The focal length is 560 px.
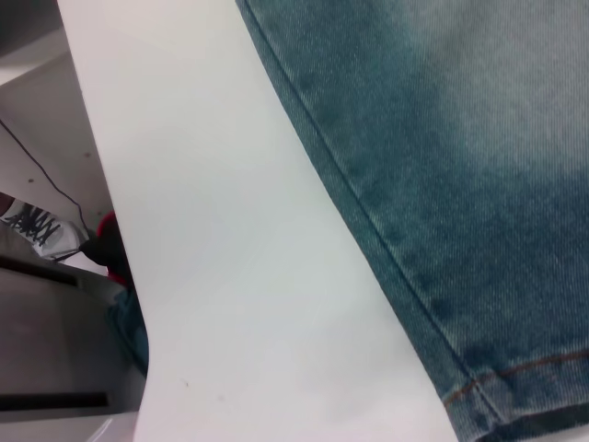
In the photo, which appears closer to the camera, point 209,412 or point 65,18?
point 209,412

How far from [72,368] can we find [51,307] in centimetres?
7.3

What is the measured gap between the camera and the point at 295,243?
0.808 feet

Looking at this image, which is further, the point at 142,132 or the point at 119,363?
the point at 119,363

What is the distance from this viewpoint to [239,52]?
0.282 m

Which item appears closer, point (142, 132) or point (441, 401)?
point (441, 401)

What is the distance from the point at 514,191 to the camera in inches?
8.69

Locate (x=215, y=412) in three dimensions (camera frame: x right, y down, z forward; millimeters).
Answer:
(-36, 81, 239)

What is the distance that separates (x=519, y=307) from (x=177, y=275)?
0.488 ft

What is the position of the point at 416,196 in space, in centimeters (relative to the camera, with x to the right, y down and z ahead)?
(4.8, -1.1, 23.2)

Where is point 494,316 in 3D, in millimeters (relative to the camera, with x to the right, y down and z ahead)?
(73, 35, 211)

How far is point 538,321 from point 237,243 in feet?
0.423

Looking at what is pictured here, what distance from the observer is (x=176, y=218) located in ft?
0.882

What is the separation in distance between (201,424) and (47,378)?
1.204 ft

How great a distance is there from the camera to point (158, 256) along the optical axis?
0.875 ft

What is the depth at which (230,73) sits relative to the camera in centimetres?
28.0

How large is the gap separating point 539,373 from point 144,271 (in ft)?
0.577

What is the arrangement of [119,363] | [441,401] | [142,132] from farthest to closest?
[119,363]
[142,132]
[441,401]

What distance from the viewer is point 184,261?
0.262 metres

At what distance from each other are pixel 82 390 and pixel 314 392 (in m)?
0.426

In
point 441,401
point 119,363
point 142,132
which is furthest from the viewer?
point 119,363

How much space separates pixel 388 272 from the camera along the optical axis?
22.8cm

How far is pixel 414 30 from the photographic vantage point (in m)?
0.252
